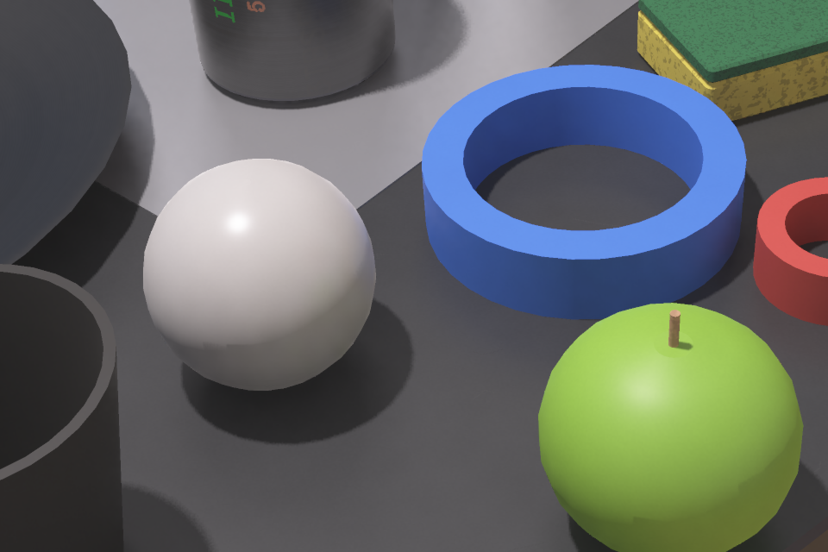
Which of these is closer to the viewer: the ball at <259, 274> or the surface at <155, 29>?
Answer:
The ball at <259, 274>.
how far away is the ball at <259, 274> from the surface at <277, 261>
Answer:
0.6 cm.
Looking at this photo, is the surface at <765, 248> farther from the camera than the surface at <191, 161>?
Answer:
No.
